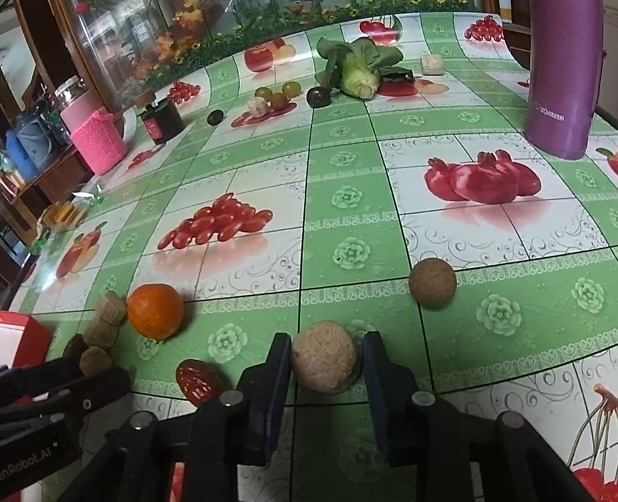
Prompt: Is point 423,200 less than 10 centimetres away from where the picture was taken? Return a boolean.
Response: false

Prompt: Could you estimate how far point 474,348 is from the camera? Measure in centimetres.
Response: about 11.0 centimetres

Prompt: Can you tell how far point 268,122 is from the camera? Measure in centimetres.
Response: about 32.7 centimetres

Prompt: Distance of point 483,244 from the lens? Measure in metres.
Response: about 0.144 metres

